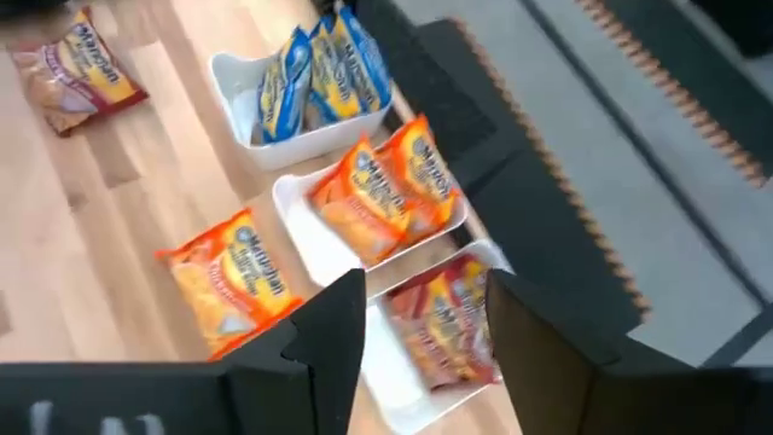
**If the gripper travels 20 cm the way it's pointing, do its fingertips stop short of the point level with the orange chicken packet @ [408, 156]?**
yep

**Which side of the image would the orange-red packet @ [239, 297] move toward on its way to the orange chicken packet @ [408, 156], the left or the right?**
right

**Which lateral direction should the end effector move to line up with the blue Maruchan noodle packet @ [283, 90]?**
left

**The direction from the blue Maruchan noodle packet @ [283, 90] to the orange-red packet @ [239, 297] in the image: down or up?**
down

